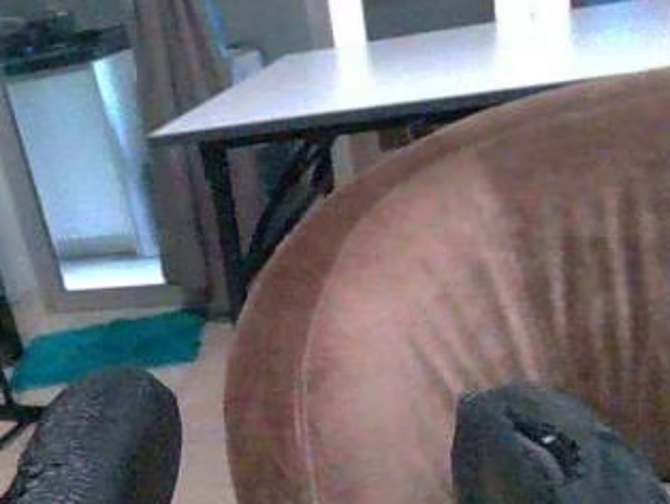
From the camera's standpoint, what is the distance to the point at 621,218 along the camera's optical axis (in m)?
0.859

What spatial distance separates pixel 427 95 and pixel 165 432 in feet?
3.255

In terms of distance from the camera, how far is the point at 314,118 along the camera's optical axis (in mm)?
1074

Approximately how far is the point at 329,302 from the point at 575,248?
0.835ft

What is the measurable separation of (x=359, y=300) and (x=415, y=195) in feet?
0.458

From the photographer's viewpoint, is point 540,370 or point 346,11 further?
point 346,11

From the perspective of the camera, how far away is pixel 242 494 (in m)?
0.729

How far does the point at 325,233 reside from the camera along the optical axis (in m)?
0.827

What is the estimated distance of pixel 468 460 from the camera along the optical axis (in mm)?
101

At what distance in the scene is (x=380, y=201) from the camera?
85.1 centimetres

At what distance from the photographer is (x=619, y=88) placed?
923mm

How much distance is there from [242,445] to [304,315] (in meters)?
0.125

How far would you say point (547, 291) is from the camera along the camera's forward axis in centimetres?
85.5

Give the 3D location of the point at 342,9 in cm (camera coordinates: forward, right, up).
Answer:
(166.7, 1.0, 44.1)

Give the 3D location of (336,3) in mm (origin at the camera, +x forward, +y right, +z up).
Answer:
(1674, -2, 455)

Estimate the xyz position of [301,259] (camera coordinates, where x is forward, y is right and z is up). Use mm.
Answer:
(809, -31, -8)

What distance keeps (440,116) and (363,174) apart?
0.624ft

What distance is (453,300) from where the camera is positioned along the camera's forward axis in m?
0.825

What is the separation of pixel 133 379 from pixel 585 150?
2.747 feet
